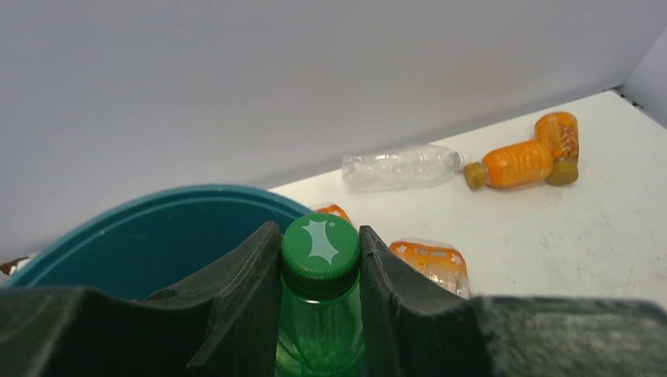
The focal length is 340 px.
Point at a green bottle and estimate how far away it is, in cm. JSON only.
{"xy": [320, 337], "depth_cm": 13.5}
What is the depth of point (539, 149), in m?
0.505
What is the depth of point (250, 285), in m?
0.087
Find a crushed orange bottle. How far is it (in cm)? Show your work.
Location: (515, 165)
Endpoints: (504, 147), (513, 185)
Size in the image = √((513 - 504)² + (185 - 147)²) = 39 px
Real size ≈ 6.0 cm
Depth = focal length · real size / size in the image = 340 · 6.0 / 39 = 52.3 cm
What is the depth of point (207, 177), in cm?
52.8
